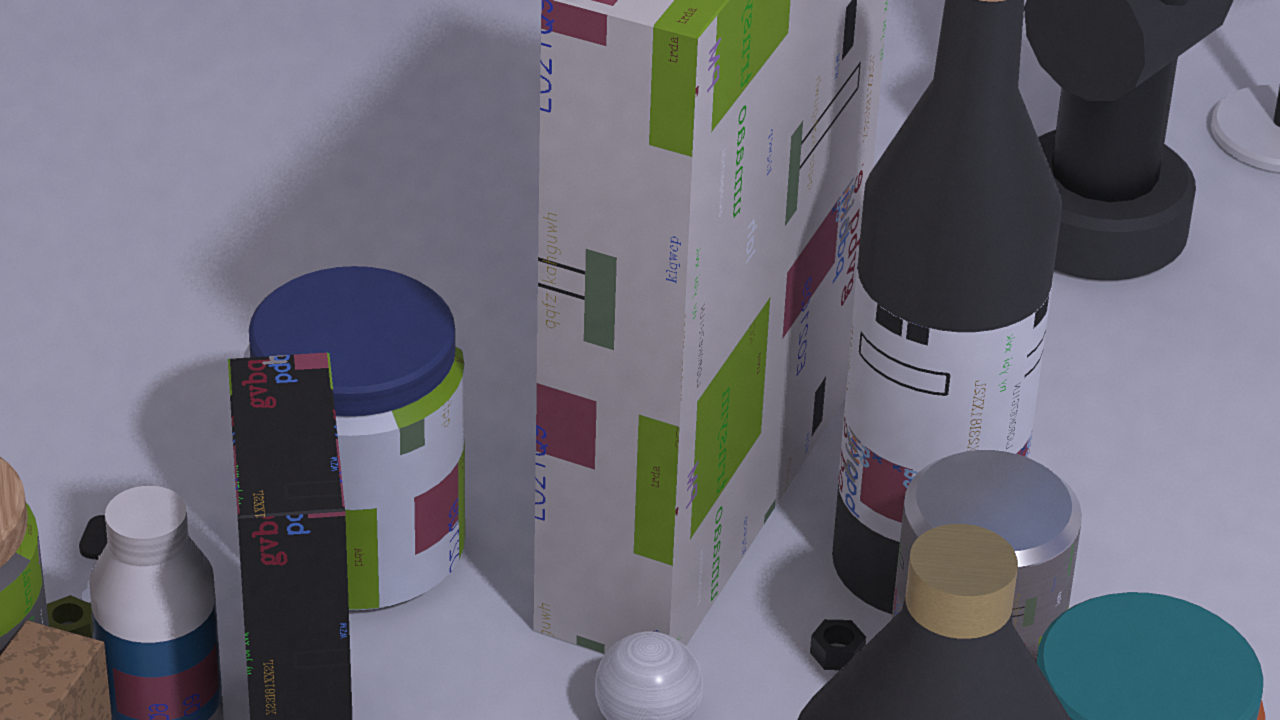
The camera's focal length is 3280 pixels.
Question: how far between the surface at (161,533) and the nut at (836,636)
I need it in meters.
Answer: The distance is about 0.29m.

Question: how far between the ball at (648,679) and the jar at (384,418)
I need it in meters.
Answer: The distance is about 0.14m.

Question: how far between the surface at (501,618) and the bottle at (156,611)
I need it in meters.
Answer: The distance is about 0.17m.

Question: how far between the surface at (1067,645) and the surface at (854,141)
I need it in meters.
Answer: The distance is about 0.30m.

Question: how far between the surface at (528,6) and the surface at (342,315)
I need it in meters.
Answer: The distance is about 0.44m.

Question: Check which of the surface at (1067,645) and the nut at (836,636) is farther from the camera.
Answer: The nut at (836,636) is more distant.

